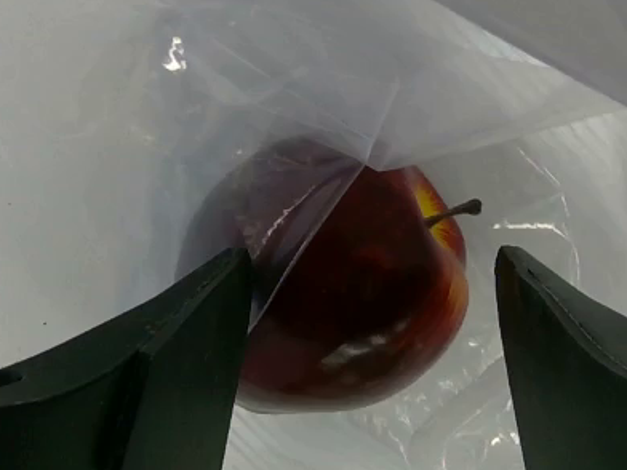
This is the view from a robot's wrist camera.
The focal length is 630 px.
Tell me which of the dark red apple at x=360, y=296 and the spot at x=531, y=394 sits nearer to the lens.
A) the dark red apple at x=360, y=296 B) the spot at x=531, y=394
B
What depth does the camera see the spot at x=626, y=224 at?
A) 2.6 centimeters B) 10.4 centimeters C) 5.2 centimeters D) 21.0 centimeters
D
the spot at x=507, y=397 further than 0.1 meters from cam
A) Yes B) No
A
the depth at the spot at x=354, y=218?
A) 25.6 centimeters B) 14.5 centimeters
B
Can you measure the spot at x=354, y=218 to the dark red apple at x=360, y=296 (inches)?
0.7 inches
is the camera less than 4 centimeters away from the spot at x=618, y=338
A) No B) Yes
A
